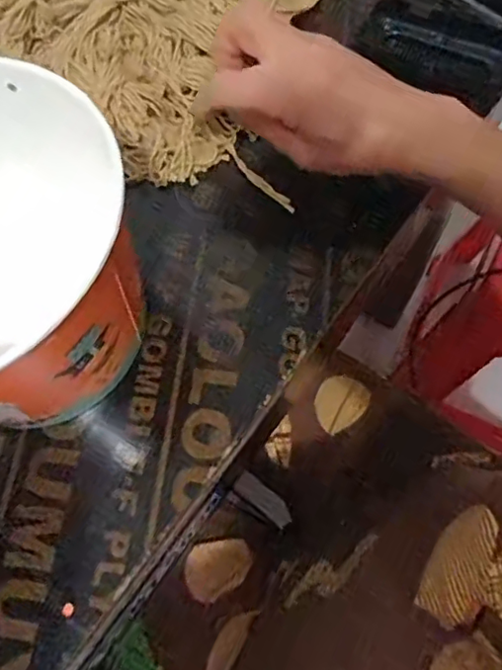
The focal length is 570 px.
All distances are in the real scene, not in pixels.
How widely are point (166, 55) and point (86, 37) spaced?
59 mm

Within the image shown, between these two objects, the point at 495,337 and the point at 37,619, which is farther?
the point at 495,337

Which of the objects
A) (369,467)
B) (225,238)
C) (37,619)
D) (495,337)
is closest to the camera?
(37,619)

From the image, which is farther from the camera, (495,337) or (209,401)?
(495,337)

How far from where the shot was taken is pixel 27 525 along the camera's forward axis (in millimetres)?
316

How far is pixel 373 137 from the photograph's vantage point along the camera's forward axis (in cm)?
30.1

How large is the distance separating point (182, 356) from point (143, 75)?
188 millimetres

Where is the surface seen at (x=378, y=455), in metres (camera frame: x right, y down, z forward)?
(0.131, 0.121, 0.608)

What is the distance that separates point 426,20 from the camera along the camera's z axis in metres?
0.406

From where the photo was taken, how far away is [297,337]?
1.134ft

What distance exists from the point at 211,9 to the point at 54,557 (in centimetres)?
36.7

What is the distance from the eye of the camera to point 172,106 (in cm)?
36.6

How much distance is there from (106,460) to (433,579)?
0.178 metres

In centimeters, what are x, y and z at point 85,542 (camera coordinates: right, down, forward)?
(-8.7, 10.8, 31.3)

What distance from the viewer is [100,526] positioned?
31.5cm

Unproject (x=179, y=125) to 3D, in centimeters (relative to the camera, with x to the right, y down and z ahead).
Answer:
(-4.8, -14.1, 36.8)

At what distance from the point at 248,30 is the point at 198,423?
0.725 ft

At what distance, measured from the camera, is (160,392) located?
13.24 inches

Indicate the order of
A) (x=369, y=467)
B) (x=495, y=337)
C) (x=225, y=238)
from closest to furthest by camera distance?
1. (x=225, y=238)
2. (x=369, y=467)
3. (x=495, y=337)

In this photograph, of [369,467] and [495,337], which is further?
[495,337]

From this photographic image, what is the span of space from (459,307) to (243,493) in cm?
38.0

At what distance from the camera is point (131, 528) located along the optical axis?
12.35 inches

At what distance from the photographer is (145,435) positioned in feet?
1.072
